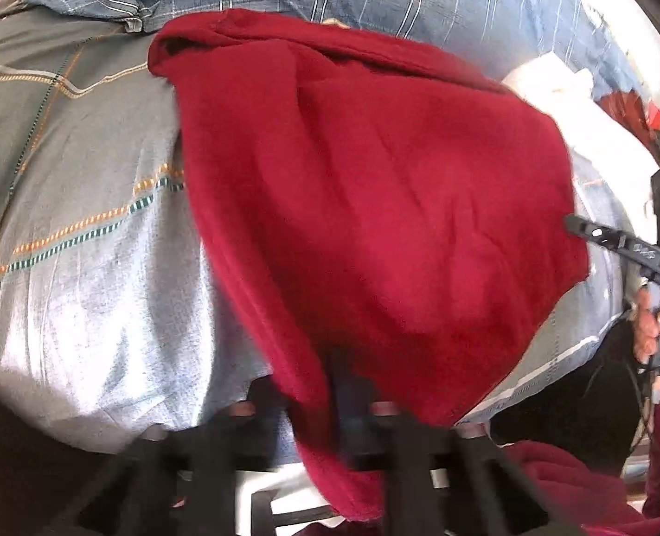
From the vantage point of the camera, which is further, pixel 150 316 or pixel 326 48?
pixel 326 48

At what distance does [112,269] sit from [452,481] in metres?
0.16

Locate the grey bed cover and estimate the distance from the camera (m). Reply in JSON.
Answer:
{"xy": [70, 254], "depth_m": 0.103}

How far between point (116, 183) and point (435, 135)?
0.19 meters

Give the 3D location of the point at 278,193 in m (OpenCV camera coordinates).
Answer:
(-0.023, -0.034, 0.126)

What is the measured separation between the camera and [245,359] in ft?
0.37

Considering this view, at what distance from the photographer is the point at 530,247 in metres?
0.15

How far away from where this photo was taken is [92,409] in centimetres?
8.5

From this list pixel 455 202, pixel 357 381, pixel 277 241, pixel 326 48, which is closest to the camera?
pixel 357 381

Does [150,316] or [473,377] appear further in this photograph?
[473,377]

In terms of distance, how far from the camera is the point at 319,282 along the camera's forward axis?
4.89 inches

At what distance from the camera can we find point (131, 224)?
0.11m

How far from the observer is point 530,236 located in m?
0.15

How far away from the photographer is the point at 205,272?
11.2cm

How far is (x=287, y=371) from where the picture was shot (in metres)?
0.09

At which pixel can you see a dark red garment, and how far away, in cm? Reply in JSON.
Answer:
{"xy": [371, 208], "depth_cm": 13.6}

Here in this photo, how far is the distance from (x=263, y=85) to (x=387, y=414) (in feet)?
0.59

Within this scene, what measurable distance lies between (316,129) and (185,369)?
0.14 m

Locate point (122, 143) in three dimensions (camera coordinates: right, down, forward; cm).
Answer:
(-13.1, -8.3, 13.4)
